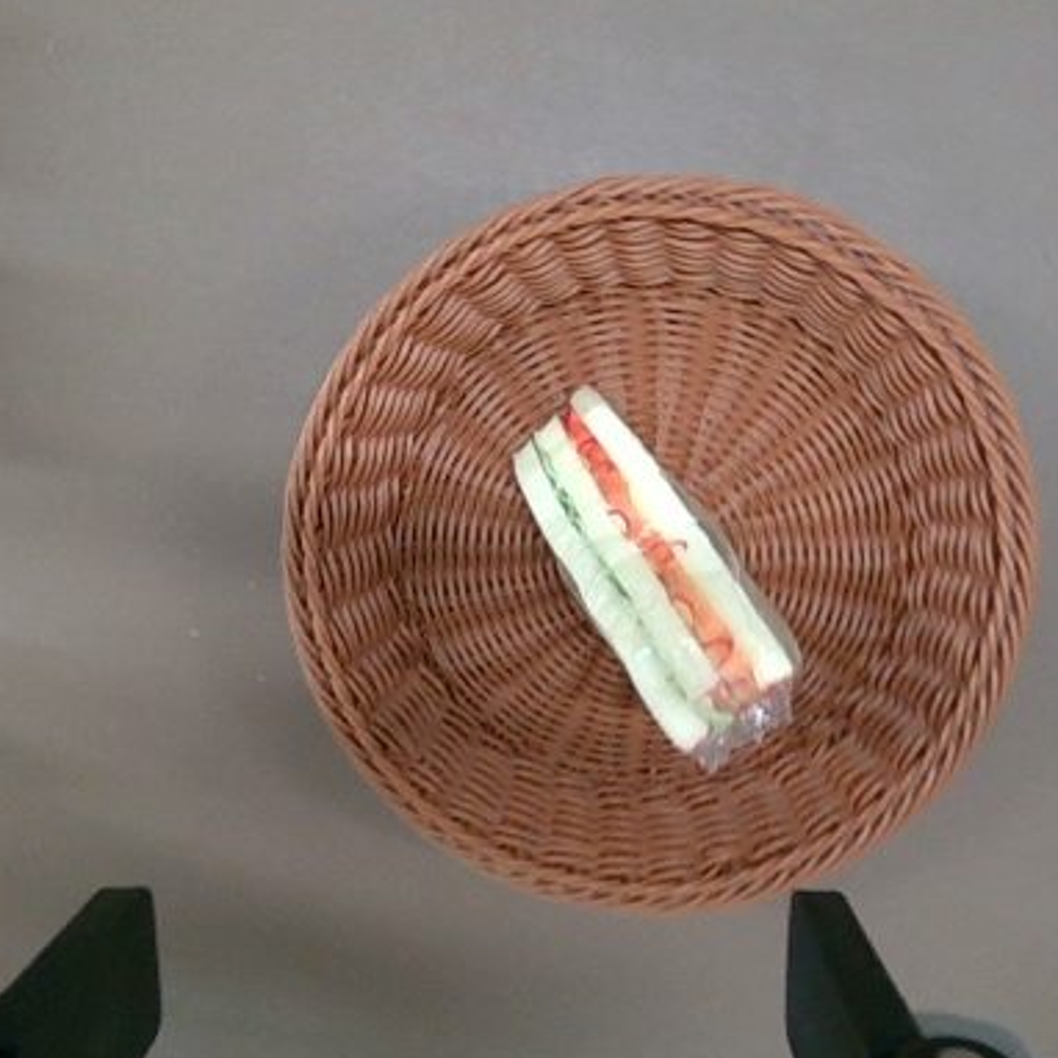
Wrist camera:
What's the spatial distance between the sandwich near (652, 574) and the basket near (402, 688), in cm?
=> 14.0
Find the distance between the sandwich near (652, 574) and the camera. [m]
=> 0.376
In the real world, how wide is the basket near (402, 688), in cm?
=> 29.0
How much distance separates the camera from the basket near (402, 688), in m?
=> 0.460
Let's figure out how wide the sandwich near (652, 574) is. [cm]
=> 5.2
